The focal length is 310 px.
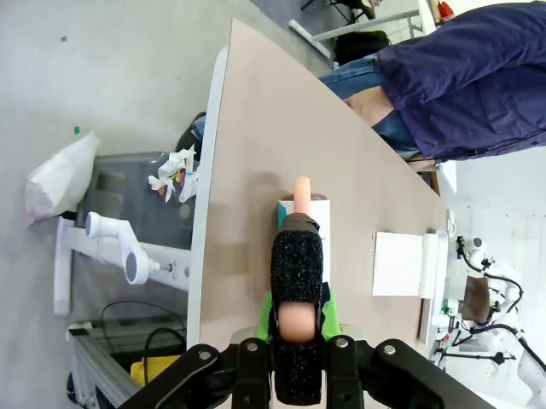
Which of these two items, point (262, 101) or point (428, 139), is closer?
point (262, 101)

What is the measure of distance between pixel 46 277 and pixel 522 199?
4.154m

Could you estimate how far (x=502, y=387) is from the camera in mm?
2518

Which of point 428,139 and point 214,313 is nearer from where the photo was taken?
point 214,313

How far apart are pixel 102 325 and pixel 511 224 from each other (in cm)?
390.3

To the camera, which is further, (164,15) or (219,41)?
(219,41)

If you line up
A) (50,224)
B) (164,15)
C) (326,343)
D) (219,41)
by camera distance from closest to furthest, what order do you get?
(326,343) → (50,224) → (164,15) → (219,41)

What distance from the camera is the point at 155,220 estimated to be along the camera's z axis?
0.676m

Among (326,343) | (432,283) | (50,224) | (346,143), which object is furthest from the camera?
(50,224)

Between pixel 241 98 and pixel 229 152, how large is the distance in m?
0.049

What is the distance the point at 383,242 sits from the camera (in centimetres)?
47.4

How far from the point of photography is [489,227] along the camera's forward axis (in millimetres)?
3058

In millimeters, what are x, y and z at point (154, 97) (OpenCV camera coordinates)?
(-454, -426, 1072)

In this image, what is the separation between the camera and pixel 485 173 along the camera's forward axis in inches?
123.48

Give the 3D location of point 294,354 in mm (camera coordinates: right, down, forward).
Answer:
(8, 52, 103)

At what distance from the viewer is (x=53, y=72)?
75.6 cm

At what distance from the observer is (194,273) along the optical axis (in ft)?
0.718

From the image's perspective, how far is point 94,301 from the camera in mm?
872

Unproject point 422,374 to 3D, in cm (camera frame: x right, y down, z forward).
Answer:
(4.5, 5.0, 7.6)

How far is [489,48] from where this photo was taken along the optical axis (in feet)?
1.382

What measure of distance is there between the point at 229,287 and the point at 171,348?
869 mm

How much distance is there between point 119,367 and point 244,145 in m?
0.636

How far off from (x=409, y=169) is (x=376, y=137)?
0.222 meters
